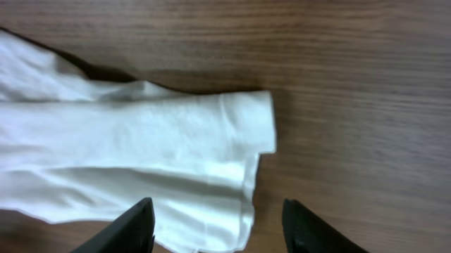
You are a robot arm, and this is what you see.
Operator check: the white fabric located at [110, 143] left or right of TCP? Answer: Left
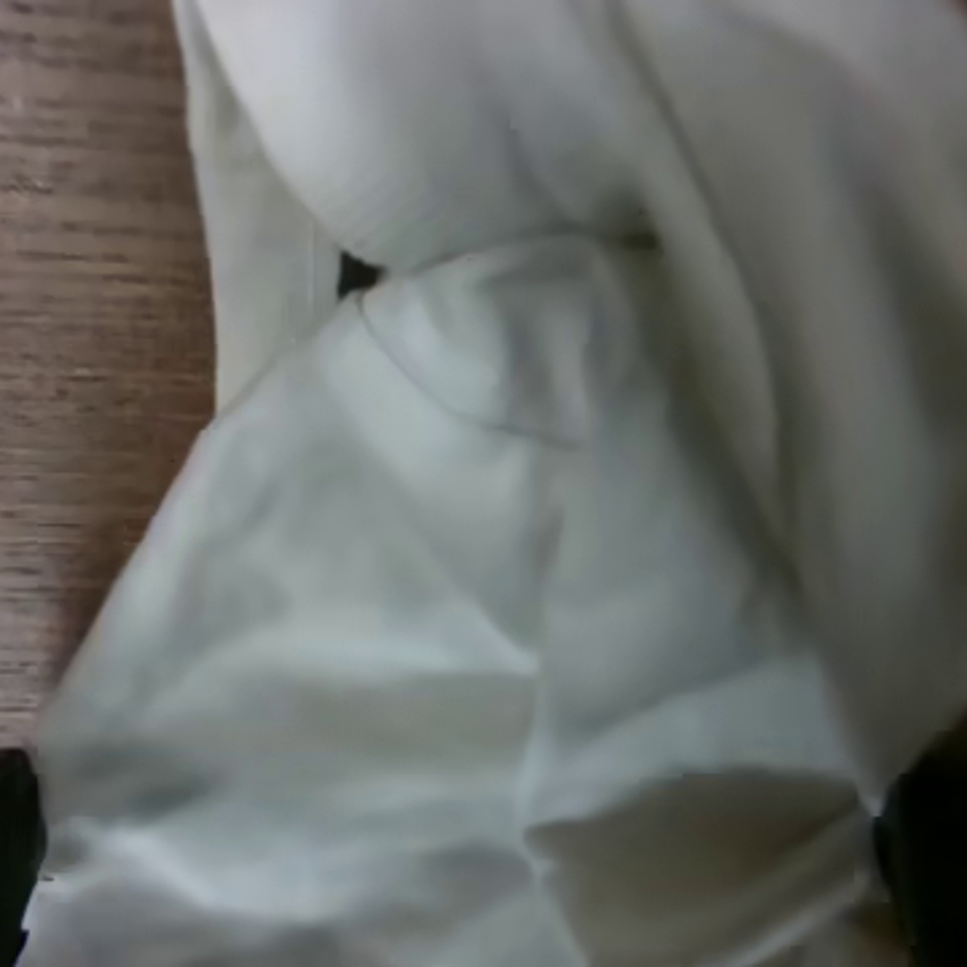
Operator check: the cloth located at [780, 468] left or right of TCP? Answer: Right
